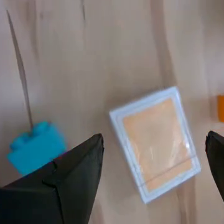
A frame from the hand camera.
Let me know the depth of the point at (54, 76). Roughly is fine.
~18 cm
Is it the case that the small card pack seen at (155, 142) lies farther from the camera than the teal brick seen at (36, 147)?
yes
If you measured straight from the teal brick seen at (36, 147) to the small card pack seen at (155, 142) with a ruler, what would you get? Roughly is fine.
~10 cm
